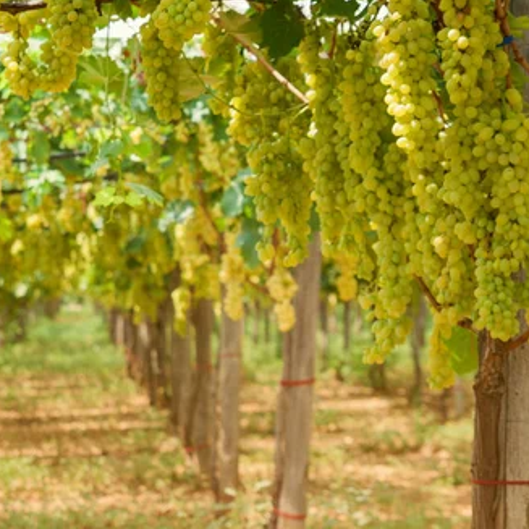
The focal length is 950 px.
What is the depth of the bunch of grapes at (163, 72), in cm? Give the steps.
Endpoints: (154, 24), (160, 119)
True size ≈ 23.5 cm
Apparent size = √((160 − 154)² + (119 − 24)²) = 95 px
Distance from the camera = focal length × true size / apparent size = 950 × 23.5 / 95 = 235.0 cm
